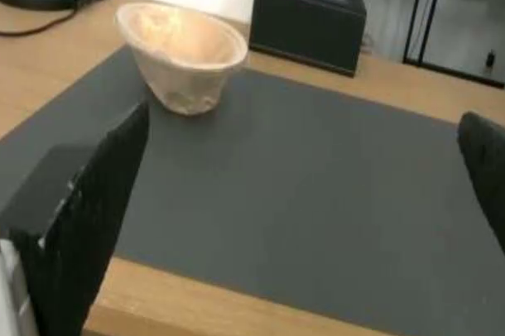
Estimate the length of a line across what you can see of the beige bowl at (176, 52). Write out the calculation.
True size ≈ 14.8 cm
Opposite edges: (115, 14), (224, 82)
Size in pixels = √((224 - 115)² + (82 - 14)²) = 128 px
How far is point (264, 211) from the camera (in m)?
0.367
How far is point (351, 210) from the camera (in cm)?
39.3
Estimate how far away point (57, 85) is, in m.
0.482
